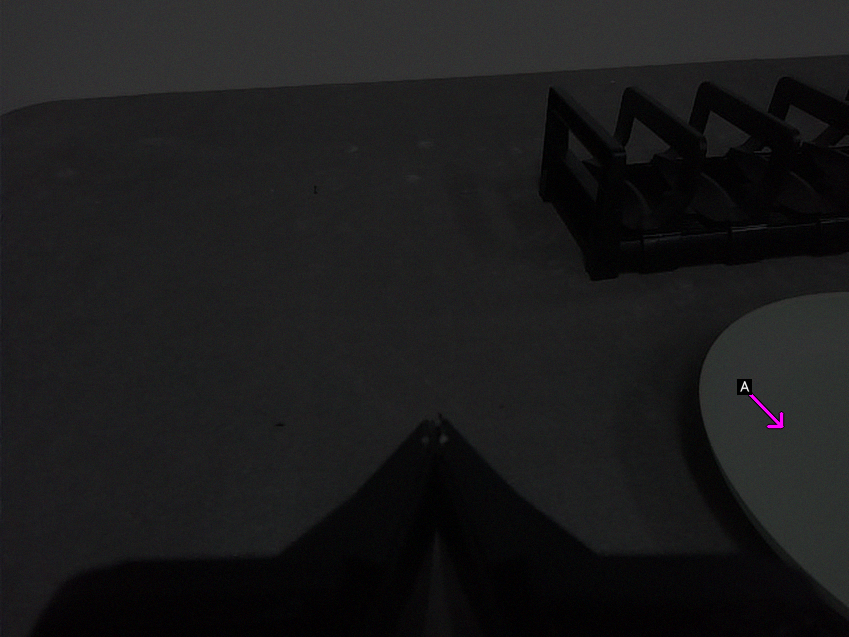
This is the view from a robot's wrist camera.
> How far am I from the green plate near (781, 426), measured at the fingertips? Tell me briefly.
19.9 centimetres in a straight line.
